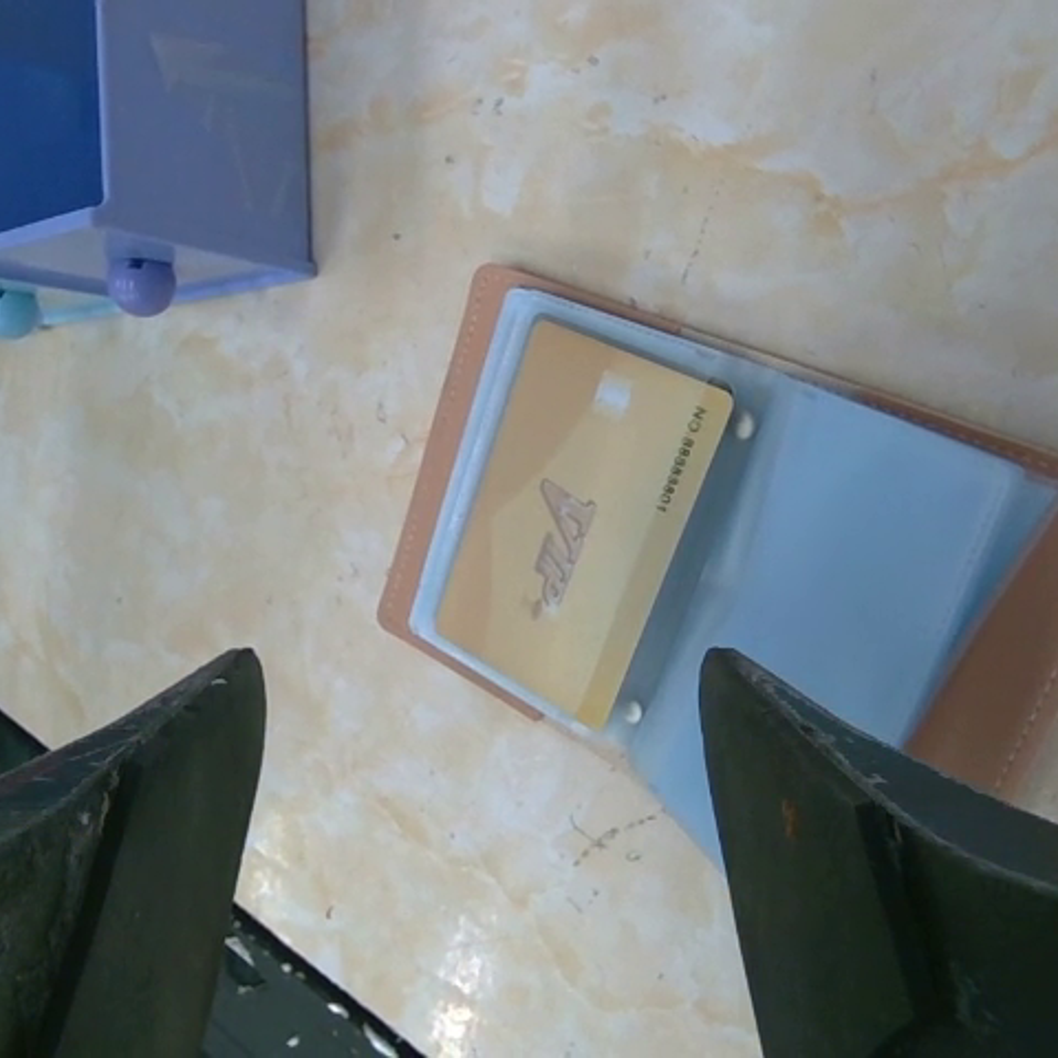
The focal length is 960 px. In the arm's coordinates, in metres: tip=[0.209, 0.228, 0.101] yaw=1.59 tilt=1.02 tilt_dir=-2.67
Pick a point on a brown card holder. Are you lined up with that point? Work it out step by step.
Brown card holder: pixel (977, 737)
Spot straight below the gripper: (695, 627)
Gap right in the picture ≈ 0.057 m
Gap up in the picture ≈ -0.020 m
Picture right, in the arm's axes = (cos(yaw), sin(yaw)) = (cos(1.59), sin(1.59)) = (-0.019, 1.000)
Picture up, in the arm's axes = (-sin(yaw), cos(yaw)) = (-1.000, -0.019)
Move = gap right * picture right + gap up * picture up = 0.057 * (-0.019, 1.000) + (-0.020) * (-1.000, -0.019) = (0.019, 0.057) m
New position = tip + move = (0.209, 0.228) + (0.019, 0.057) = (0.228, 0.285) m
Length of the move = sqrt(0.019^2 + 0.057^2) = 0.060 m
Lined up (within 0.02 m)? 0.060 >= 0.02, so no
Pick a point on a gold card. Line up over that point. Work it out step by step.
Gold card: pixel (613, 424)
Spot straight below the gripper: (695, 627)
Gap right in the picture ≈ -0.018 m
Gap up in the picture ≈ 0.046 m
Picture right, in the arm's axes = (cos(yaw), sin(yaw)) = (cos(1.59), sin(1.59)) = (-0.019, 1.000)
Picture up, in the arm's axes = (-sin(yaw), cos(yaw)) = (-1.000, -0.019)
Move = gap right * picture right + gap up * picture up = -0.018 * (-0.019, 1.000) + 0.046 * (-1.000, -0.019) = (-0.046, -0.019) m
New position = tip + move = (0.209, 0.228) + (-0.046, -0.019) = (0.163, 0.209) m
Length of the move = sqrt((-0.046)^2 + (-0.019)^2) = 0.050 m
Lined up before the move (within 0.02 m)? 0.050 >= 0.02, so no
